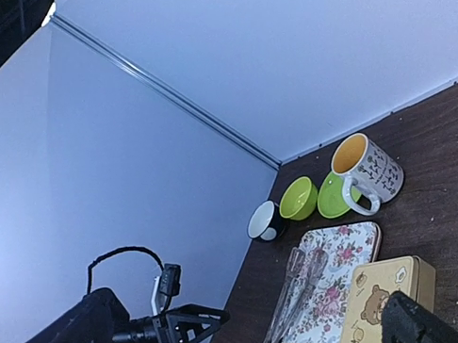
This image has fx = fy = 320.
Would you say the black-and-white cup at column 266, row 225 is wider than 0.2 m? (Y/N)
N
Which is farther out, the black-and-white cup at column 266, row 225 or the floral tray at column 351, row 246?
black-and-white cup
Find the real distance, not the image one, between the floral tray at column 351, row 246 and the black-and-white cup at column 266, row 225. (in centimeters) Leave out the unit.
26.6
